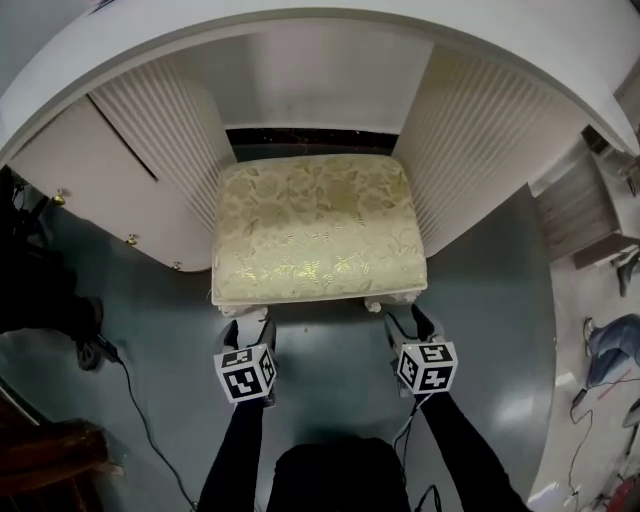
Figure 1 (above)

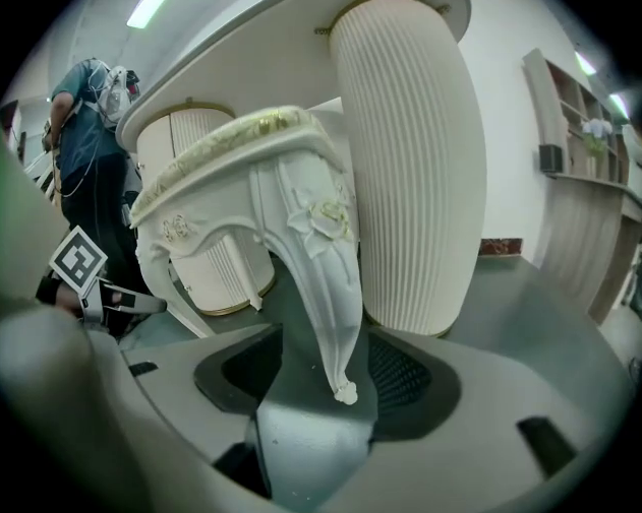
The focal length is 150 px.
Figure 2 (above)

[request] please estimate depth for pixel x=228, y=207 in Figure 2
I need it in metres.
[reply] 0.106 m.
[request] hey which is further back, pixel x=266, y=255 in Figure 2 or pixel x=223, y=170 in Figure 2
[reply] Pixel x=266, y=255 in Figure 2.
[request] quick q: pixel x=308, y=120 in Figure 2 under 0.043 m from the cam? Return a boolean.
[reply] False
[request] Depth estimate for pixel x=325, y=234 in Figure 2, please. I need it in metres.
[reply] 0.092 m.
